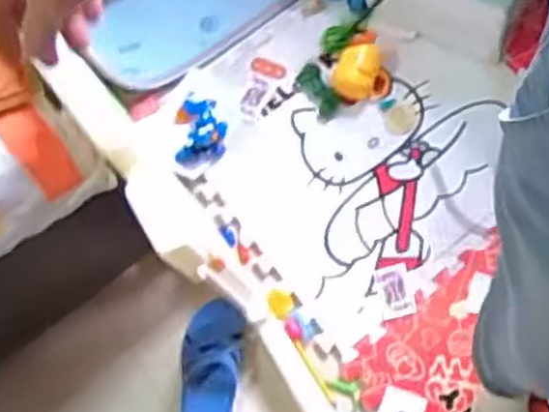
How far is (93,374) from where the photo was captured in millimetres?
1375

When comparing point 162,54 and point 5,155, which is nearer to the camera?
point 5,155

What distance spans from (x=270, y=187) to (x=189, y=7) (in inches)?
16.69

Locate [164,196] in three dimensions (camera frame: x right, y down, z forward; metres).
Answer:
(-0.192, -0.020, 1.451)

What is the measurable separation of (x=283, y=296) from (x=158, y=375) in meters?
0.245

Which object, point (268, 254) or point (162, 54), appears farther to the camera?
point (162, 54)

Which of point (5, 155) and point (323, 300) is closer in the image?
point (5, 155)

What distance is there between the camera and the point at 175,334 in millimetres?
1379

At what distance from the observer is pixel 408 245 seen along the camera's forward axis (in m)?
1.338

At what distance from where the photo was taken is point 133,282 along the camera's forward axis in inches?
54.86

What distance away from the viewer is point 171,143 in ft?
4.832

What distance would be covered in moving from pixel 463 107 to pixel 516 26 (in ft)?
0.679

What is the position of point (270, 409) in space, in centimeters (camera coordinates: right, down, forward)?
(0.0, 34.0, 133.2)

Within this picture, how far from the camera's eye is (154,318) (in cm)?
138.8

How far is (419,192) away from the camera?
4.474 feet

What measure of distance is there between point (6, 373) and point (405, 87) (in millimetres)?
847

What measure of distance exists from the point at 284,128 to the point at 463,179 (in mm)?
353

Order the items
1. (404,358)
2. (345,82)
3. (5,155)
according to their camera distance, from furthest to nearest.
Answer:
(345,82) → (404,358) → (5,155)

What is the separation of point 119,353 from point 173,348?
0.092 meters

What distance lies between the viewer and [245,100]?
1.487m

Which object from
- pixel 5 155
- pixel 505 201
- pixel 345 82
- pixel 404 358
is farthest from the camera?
pixel 345 82

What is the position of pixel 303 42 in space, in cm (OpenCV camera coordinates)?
(6.1, -32.2, 149.1)

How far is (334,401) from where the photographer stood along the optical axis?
1.307m
